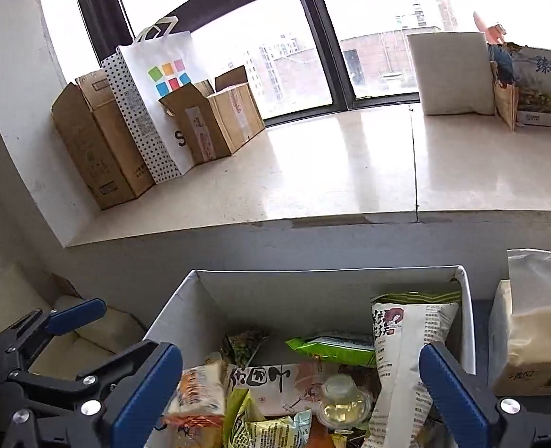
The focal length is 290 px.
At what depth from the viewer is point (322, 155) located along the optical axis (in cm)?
48.4

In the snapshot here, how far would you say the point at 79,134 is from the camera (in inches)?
26.14

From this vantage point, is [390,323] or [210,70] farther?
[210,70]

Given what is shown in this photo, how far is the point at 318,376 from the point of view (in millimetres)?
246

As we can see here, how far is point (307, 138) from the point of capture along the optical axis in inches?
23.78

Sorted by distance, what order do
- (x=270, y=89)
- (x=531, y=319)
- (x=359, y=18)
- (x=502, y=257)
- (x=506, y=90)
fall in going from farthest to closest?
(x=270, y=89) → (x=359, y=18) → (x=506, y=90) → (x=502, y=257) → (x=531, y=319)

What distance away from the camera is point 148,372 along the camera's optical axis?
8.3 cm

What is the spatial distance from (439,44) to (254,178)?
17.63 inches

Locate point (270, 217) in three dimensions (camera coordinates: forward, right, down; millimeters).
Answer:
(354, -6, -8)

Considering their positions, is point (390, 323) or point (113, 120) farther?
point (113, 120)

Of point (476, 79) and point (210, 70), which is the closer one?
point (476, 79)

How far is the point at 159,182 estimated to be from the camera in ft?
2.497

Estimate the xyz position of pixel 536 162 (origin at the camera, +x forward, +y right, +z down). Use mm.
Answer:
(263, 340, -98)

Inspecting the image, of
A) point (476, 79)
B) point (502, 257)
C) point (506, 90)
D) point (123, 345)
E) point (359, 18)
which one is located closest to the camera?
point (502, 257)

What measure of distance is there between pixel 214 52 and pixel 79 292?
0.992 metres

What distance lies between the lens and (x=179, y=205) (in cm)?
52.4

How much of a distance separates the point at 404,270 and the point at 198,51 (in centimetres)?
90.5

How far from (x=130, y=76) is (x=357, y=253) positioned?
66.0cm

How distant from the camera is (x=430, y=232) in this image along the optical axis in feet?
0.875

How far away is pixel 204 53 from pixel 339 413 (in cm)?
99.2

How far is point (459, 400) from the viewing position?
63mm

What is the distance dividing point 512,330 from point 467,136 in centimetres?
34.1

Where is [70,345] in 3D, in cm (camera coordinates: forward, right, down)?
(96.6, -92.7, 49.1)
